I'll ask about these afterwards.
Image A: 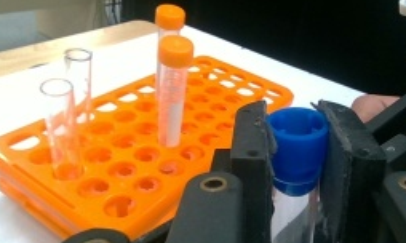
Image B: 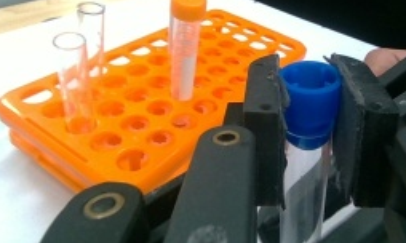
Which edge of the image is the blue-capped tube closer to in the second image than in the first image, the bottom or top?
top
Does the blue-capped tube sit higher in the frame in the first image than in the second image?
no
